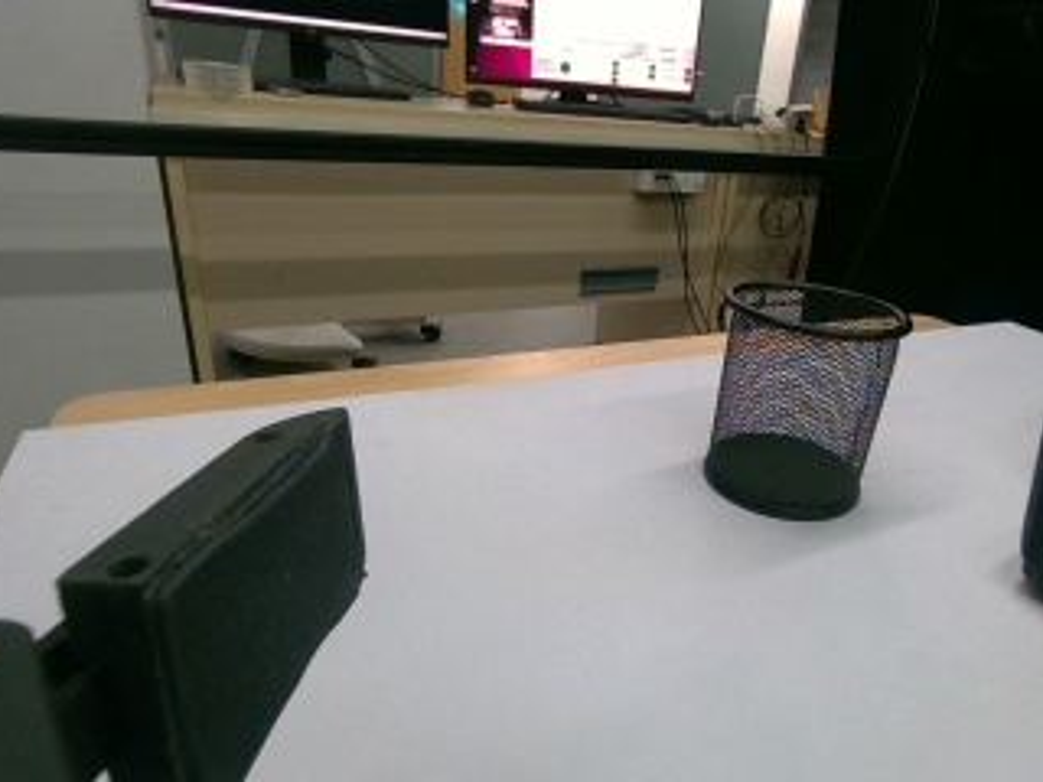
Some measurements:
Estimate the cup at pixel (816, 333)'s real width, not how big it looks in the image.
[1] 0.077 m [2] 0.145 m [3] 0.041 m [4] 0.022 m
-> [1] 0.077 m
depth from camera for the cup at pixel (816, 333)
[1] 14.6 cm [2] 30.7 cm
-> [2] 30.7 cm
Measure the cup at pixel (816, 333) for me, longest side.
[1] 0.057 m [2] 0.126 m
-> [2] 0.126 m
